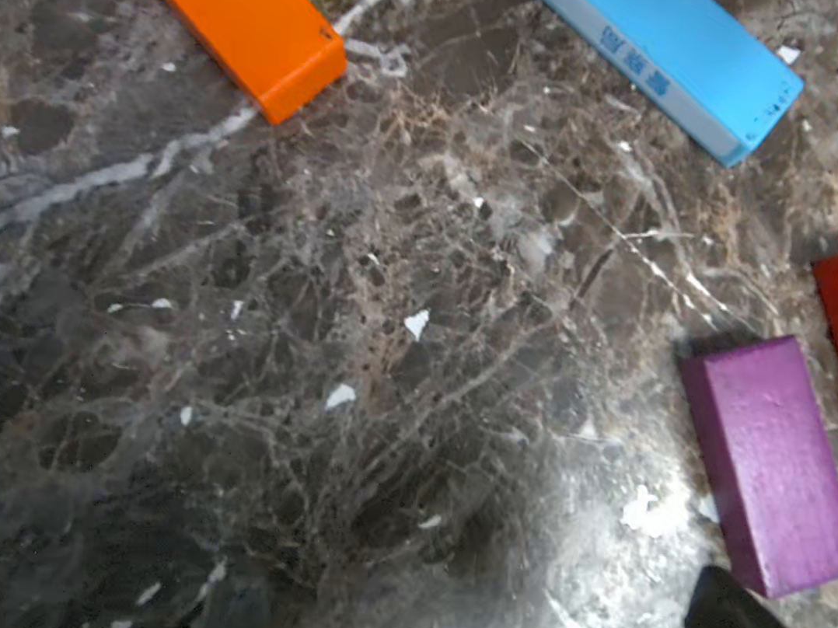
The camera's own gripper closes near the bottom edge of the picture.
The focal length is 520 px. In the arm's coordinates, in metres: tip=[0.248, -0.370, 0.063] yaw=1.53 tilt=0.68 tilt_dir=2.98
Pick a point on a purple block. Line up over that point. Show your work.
Purple block: pixel (766, 465)
Spot straight below the gripper: (450, 531)
Gap right in the picture ≈ 0.083 m
Gap up in the picture ≈ 0.016 m
Picture right, in the arm's axes = (cos(yaw), sin(yaw)) = (cos(1.53), sin(1.53)) = (0.041, 0.999)
Picture up, in the arm's axes = (-sin(yaw), cos(yaw)) = (-0.999, 0.041)
Move = gap right × picture right + gap up × picture up = 0.083 × (0.041, 0.999) + 0.016 × (-0.999, 0.041) = (-0.013, 0.084) m
New position = tip + move = (0.248, -0.370) + (-0.013, 0.084) = (0.235, -0.286) m
Length of the move = √((-0.013)² + 0.084²) = 0.085 m
Lined up before moving (within 0.02 m)? 0.085 ≥ 0.02, so no
